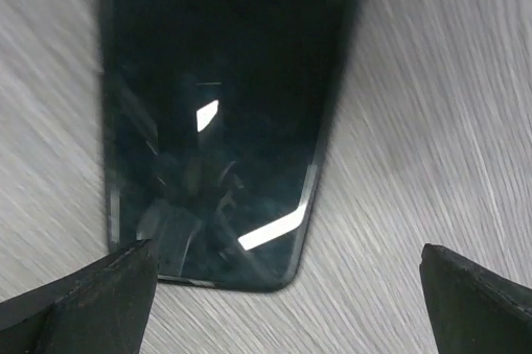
lateral correction for the phone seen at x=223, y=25: Left
remaining stroke from the jaw tips to the phone: 4.5 centimetres
